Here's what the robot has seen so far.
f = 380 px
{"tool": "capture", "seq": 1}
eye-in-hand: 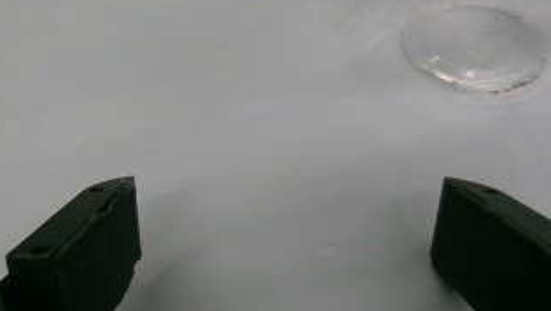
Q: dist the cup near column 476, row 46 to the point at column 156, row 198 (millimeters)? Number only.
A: 127
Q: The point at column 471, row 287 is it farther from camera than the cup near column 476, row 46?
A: No.
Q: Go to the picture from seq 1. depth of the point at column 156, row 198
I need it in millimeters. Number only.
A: 121
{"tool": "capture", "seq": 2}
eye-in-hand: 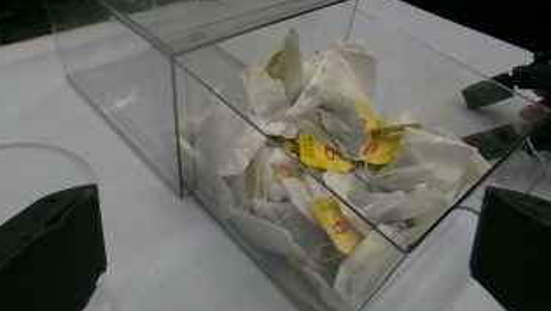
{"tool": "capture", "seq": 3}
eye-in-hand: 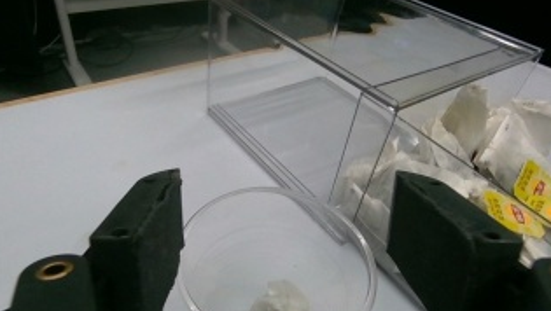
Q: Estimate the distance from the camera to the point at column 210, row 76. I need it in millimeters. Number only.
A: 335
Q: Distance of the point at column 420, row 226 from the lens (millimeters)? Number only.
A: 87
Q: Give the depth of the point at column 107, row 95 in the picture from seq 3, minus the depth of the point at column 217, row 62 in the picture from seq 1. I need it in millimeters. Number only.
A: 213
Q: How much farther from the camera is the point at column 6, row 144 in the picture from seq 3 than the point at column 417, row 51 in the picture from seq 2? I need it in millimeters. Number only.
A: 41
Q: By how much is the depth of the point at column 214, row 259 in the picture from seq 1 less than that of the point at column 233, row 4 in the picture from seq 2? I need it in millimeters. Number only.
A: 257
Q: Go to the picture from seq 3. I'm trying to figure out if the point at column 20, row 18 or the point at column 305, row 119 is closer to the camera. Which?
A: point at column 305, row 119
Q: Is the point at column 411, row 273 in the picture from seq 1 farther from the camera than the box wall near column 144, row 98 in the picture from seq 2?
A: No.
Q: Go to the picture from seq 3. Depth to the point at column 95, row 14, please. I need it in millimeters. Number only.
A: 2155
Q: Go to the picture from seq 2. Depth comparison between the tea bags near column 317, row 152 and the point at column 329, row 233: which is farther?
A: tea bags near column 317, row 152
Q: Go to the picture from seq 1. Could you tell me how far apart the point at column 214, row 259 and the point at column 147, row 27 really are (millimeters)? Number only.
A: 114
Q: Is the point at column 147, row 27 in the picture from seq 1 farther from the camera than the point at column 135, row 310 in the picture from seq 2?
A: No.
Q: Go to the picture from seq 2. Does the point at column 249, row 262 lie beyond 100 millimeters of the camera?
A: Yes.
